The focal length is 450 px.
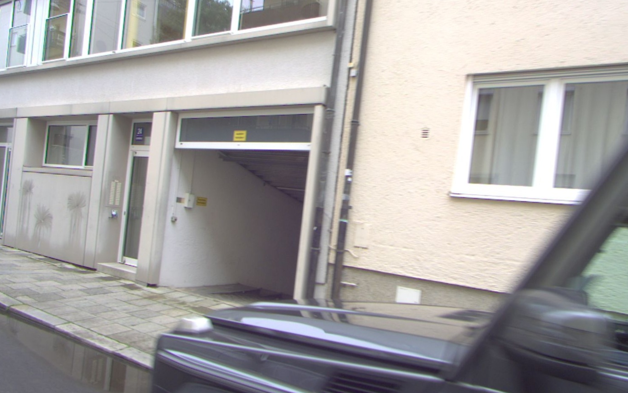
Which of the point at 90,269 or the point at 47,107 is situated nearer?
the point at 90,269

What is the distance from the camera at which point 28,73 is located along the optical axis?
10788 millimetres

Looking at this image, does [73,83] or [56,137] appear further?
[56,137]

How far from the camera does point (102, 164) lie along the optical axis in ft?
28.6

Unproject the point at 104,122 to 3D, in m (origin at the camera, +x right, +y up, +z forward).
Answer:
(-3.91, 1.30, 8.77)

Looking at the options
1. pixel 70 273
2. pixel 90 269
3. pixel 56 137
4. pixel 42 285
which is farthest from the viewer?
pixel 56 137

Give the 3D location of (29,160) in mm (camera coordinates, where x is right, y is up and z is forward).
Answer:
(-6363, 729, 10487)

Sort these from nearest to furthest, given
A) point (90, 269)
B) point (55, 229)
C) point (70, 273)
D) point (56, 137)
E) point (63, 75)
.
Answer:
1. point (70, 273)
2. point (90, 269)
3. point (55, 229)
4. point (63, 75)
5. point (56, 137)

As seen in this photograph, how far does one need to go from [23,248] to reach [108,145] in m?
3.50

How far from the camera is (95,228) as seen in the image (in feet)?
28.4

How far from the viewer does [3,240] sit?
1057 cm

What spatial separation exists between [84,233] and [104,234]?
0.54 meters

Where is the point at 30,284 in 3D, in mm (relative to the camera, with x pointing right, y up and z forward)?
(-4300, -1310, 6969)

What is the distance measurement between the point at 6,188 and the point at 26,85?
2621 millimetres

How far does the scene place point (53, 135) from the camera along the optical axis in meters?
10.9

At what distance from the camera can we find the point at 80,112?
30.5 feet

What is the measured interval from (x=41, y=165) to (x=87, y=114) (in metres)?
2.51

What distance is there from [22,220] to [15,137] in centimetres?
188

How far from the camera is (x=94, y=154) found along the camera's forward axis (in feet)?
31.2

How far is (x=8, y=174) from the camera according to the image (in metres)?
11.7

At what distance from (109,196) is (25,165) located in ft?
10.5

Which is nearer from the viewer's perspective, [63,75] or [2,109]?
[63,75]

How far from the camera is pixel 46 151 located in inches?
421
